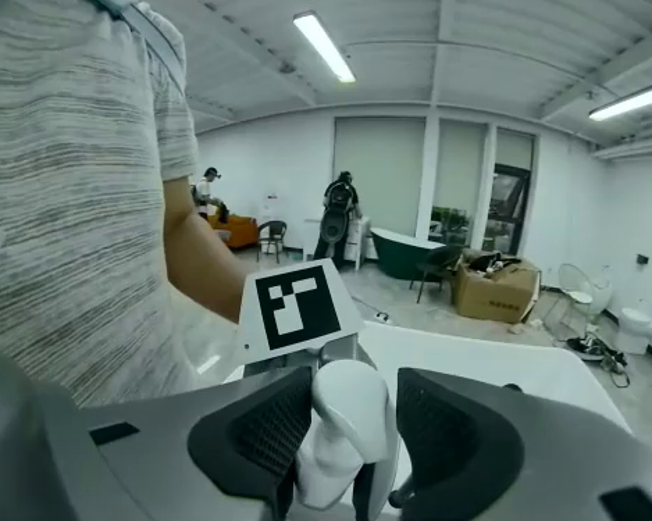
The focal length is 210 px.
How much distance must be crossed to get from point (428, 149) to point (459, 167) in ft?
1.964

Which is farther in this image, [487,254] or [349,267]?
[349,267]

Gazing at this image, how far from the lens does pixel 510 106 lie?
2.000 m

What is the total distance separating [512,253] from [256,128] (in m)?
5.582

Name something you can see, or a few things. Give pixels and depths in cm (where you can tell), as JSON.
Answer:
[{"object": "tub", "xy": [524, 370], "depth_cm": 65.2}, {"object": "bottle", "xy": [345, 439]}]

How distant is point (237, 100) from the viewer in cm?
331.4

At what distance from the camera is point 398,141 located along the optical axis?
3176 millimetres

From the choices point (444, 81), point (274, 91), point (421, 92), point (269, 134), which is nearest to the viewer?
point (444, 81)

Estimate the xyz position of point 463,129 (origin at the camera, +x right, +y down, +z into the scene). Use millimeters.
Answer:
(2191, -2185, 2694)

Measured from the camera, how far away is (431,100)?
7.977 feet

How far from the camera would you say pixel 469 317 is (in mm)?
1987

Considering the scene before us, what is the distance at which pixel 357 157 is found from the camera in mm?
3520

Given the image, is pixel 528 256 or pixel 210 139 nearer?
pixel 528 256

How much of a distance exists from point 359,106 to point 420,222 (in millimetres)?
2304

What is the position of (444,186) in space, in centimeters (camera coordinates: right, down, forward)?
(195.2, -126.0, 308.5)

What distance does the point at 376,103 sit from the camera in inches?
118.83

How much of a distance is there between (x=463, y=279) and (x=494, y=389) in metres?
2.478

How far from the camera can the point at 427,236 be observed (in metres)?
3.340
